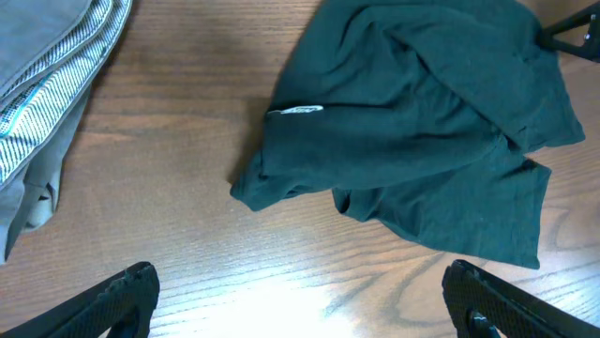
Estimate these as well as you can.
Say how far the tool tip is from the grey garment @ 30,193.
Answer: Roughly 8.5 inches
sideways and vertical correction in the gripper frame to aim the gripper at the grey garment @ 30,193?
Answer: Left by 7.3 inches; down by 1.3 inches
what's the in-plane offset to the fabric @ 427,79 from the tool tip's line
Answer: Right by 5.8 inches; up by 0.4 inches
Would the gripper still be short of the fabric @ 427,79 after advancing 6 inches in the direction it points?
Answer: Yes
